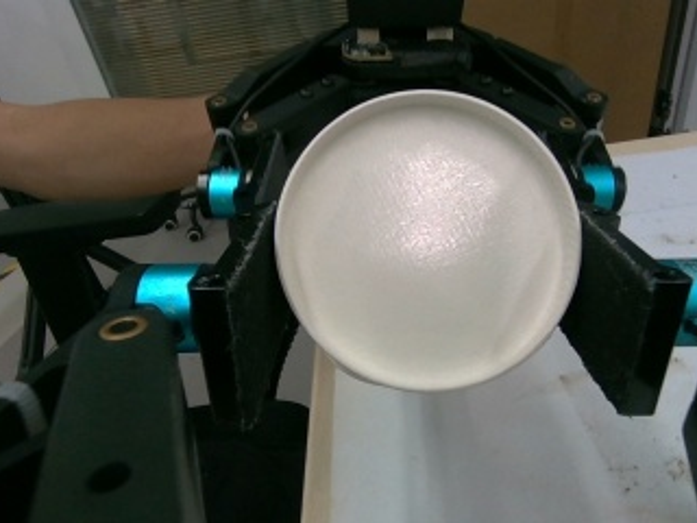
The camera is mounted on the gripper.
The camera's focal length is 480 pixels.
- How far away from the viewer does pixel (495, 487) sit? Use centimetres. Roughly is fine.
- 23 centimetres
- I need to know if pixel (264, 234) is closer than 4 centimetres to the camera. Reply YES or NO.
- NO
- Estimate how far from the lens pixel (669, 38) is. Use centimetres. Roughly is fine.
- 182 centimetres
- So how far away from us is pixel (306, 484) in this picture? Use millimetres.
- 253 millimetres
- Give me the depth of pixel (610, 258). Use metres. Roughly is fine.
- 0.08 metres
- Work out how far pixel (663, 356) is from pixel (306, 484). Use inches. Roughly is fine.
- 9 inches
